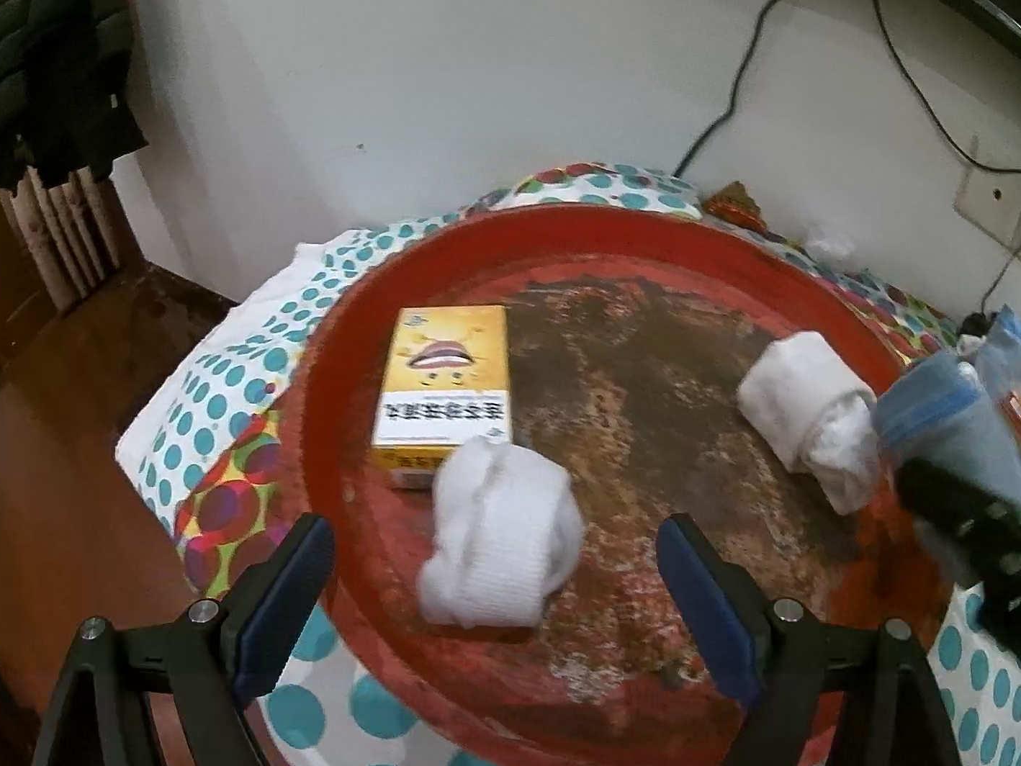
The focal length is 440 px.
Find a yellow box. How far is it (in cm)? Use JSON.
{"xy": [446, 371], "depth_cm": 18.2}
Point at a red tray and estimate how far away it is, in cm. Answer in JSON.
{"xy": [639, 319], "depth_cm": 25.6}
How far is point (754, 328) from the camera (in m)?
0.252
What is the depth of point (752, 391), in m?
0.187
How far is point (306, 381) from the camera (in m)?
0.169
